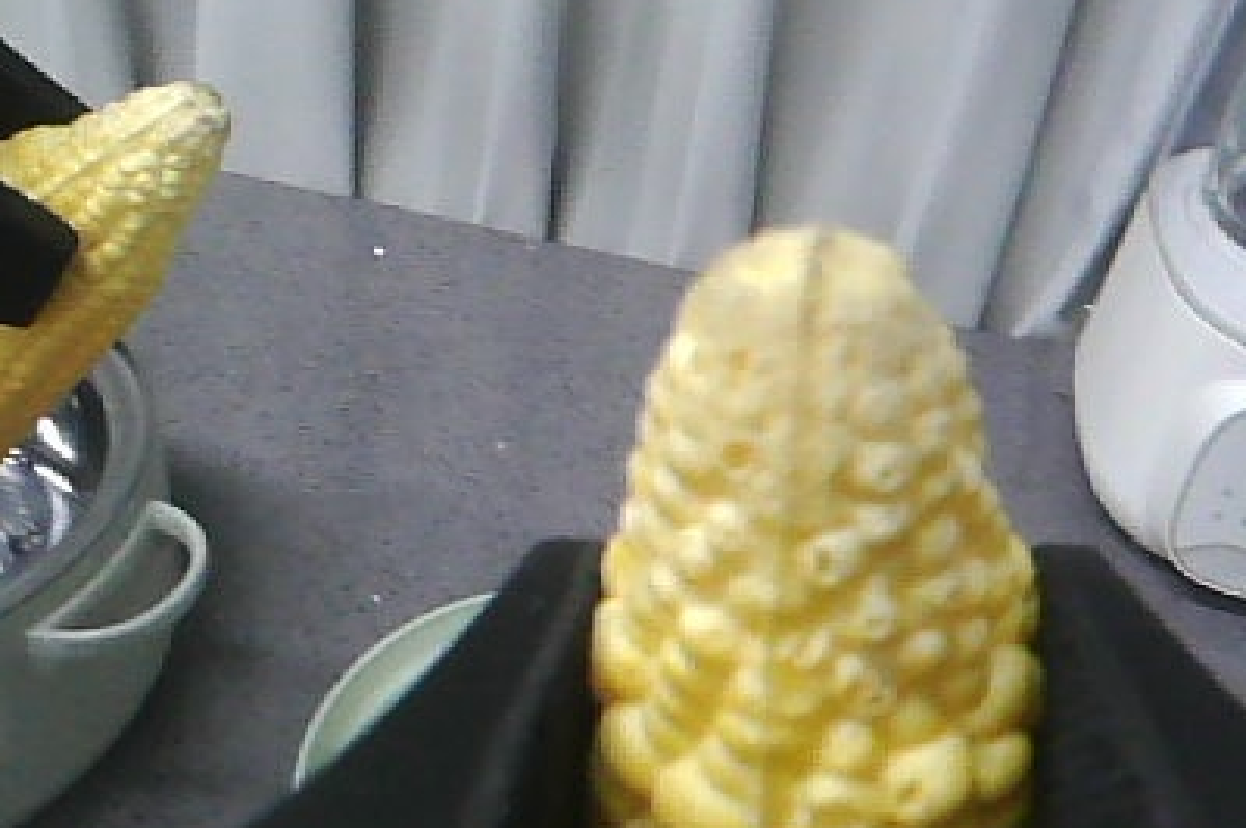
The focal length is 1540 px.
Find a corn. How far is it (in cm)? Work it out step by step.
Location: (817, 608)
Edges: (596, 649), (1029, 649)
Size in the image = 1029 - 596 = 433 px
True size ≈ 2.9 cm
Distance = focal length × true size / size in the image = 1540 × 2.9 / 433 = 10.3 cm
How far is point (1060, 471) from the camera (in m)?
0.874
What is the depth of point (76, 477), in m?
0.654
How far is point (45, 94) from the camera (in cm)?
29.6
